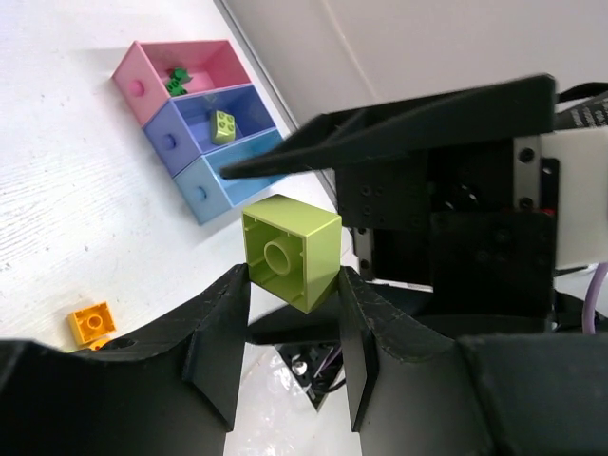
Which is closest to the camera between the pale-green lego seen at (290, 249) and the surface at (218, 191)?
Answer:
The pale-green lego seen at (290, 249).
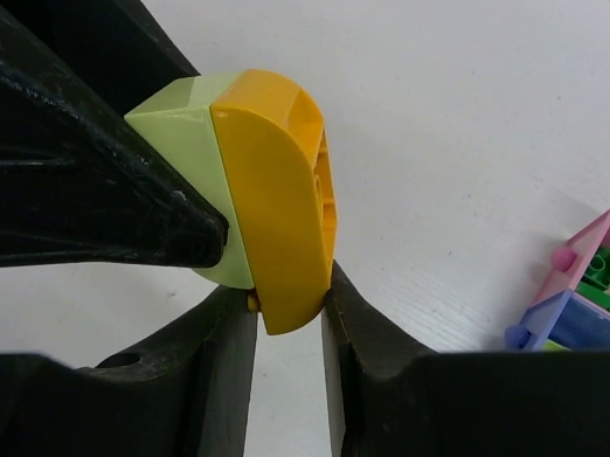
Which is closest to the camera between the orange brick seen at (279, 192) and the surface at (387, 64)?
Answer:
The orange brick seen at (279, 192).
